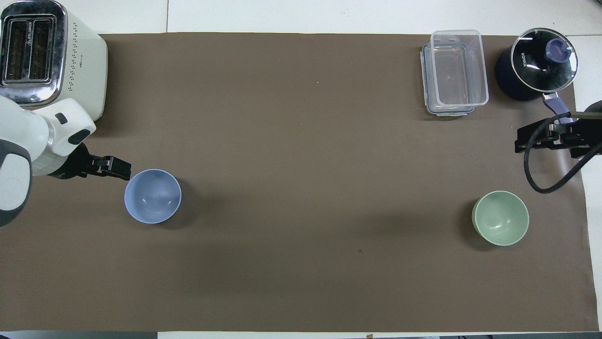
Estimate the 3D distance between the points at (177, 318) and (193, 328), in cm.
4.9
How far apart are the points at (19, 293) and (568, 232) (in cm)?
142.1
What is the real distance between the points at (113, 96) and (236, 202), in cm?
45.0
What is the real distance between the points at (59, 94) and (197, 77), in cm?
31.7
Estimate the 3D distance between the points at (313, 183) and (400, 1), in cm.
57.4
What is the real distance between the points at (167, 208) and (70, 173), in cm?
31.5
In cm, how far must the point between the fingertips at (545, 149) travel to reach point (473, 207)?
34.4
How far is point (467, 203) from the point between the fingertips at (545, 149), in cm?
34.5
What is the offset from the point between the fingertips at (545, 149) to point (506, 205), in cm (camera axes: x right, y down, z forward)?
12.9, 12.6, 30.2
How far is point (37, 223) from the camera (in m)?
0.84
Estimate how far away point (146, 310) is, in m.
0.81
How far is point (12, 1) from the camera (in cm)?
90.4
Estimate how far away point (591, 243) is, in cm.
83.7
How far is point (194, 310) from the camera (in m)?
0.81
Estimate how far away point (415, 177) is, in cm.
85.3
